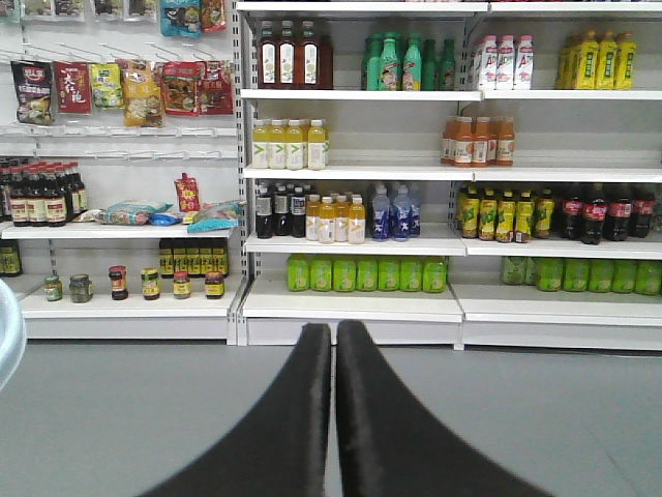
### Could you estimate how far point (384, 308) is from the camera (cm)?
207.0 cm

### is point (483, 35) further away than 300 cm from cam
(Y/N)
N

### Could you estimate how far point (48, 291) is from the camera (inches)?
83.7 in

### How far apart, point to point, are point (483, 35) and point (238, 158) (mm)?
1123 mm

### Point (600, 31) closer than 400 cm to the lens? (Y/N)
Y

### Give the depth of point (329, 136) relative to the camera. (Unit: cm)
220.2 cm

